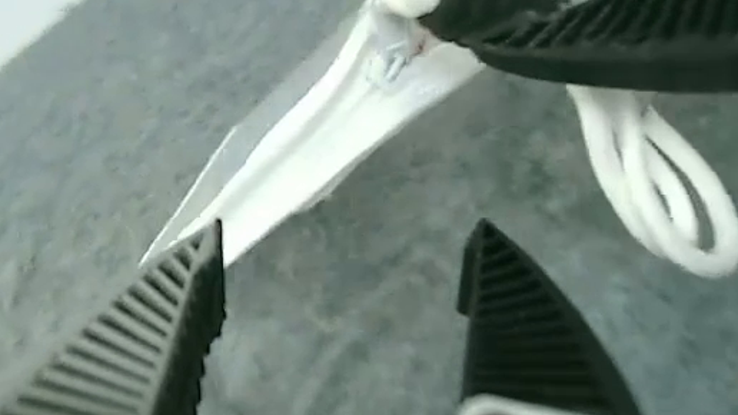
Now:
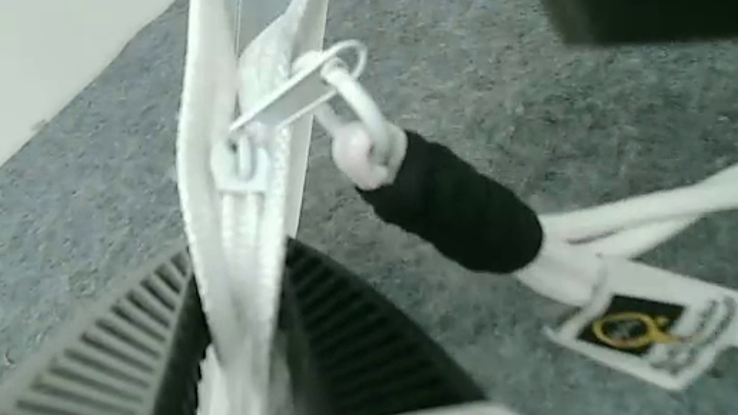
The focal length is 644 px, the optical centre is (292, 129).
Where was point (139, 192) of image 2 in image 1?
[168, 85]
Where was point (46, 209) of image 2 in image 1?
[77, 92]
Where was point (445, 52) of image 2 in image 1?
out of view
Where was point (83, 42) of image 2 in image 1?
out of view
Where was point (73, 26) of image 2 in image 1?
out of view
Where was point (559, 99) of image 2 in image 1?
hidden
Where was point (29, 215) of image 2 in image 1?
[61, 95]
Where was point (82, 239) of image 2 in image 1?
[113, 124]
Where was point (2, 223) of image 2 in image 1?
[34, 101]
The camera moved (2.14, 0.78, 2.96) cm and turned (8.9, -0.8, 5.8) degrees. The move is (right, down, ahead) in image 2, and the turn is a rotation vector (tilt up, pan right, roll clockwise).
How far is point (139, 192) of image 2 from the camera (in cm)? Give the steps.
Same point in image 1: (168, 85)
Lens distortion: small
Without the rotation = (168, 85) rotated by (-8.9, 0.8, -5.8) degrees = (178, 197)
Shift in x = 178 - 139 = 39 px
Pixels from centre = 178 - 292 = -114 px
Depth = (focal length * move right - pixels from centre * move ahead) / shift = (644 * 2.14 - (-114) * 2.96) / 39 = (1378.16 - (-337.44)) / 39 = 1715.6 / 39 = 44.0 cm
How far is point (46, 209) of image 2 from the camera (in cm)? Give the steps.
Same point in image 1: (77, 92)
Lens distortion: small
Without the rotation = (77, 92) rotated by (-8.9, 0.8, -5.8) degrees = (88, 214)
Shift in x = 88 - 46 = 42 px
Pixels from centre = 88 - 292 = -204 px
Depth = (focal length * move right - pixels from centre * move ahead) / shift = (644 * 2.14 - (-204) * 2.96) / 42 = (1378.16 - (-603.84)) / 42 = 1982 / 42 = 47.2 cm
